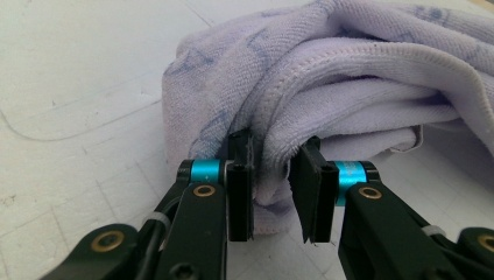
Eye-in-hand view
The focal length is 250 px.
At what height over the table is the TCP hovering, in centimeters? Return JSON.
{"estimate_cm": 2.5}
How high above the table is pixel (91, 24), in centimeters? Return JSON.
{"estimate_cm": 0.0}
